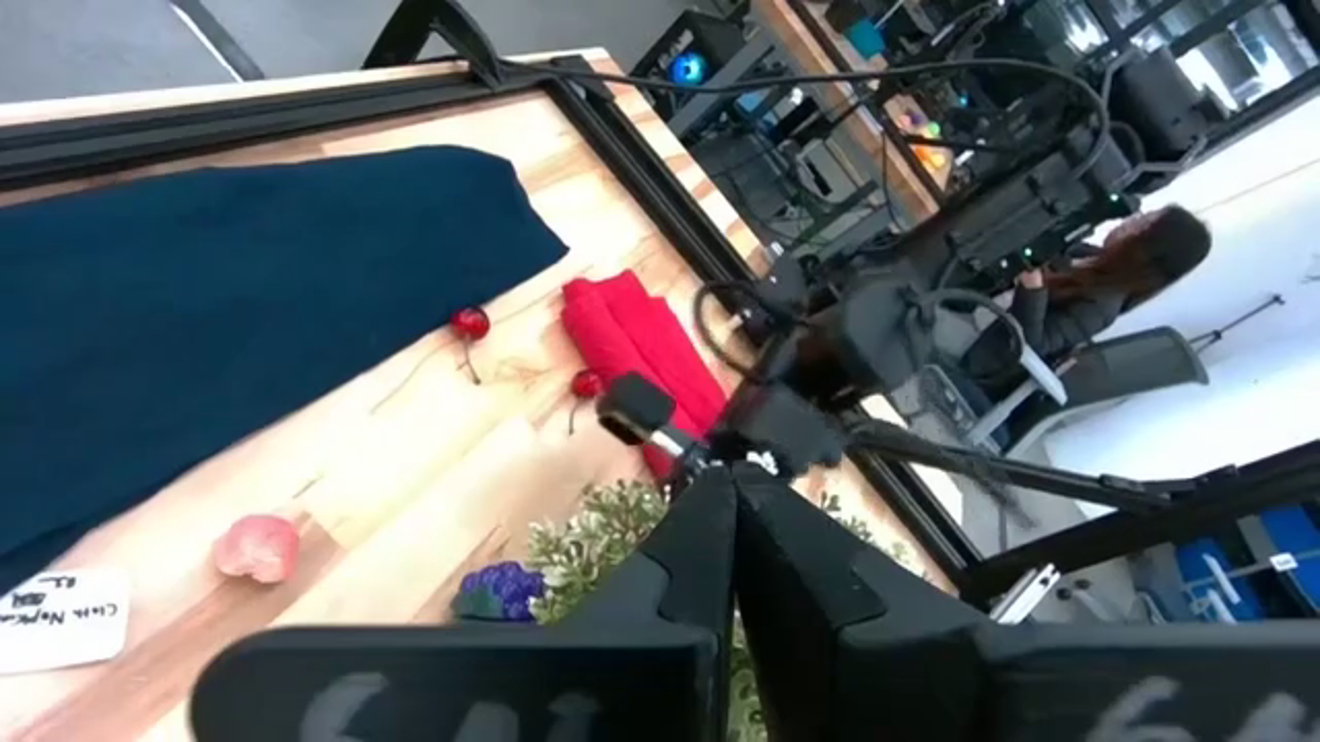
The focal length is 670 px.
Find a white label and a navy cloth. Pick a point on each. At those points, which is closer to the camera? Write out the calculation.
White label: pixel (67, 609), depth ~ 24.5 cm
Navy cloth: pixel (213, 289), depth ~ 34.0 cm
Depths: 24.5 < 34.0
Closer to the camera: white label
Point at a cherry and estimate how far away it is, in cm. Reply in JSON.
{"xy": [469, 320], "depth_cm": 44.3}
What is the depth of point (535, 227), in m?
0.555
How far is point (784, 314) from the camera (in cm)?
73.5
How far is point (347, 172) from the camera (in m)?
0.434
